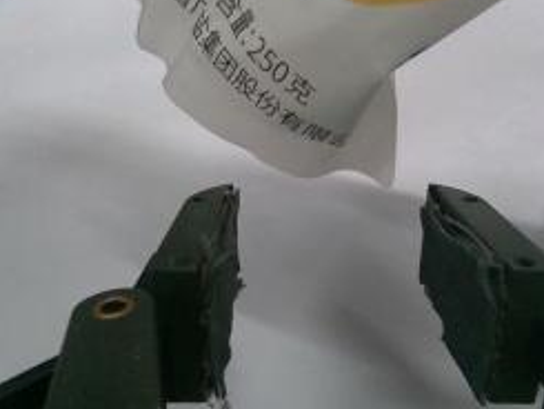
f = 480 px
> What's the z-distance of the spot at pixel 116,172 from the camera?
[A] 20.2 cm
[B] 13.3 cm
[A]
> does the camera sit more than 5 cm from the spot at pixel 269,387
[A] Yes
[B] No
[A]
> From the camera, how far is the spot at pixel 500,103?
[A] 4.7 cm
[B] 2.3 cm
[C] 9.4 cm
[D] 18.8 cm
[D]
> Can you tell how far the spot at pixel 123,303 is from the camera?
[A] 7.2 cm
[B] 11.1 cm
[A]
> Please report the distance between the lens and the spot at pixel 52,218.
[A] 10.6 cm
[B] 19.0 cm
[B]
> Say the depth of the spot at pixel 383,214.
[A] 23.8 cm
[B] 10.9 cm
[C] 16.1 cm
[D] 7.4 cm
[C]
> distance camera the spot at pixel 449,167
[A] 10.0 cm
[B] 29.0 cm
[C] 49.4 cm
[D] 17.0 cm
[D]
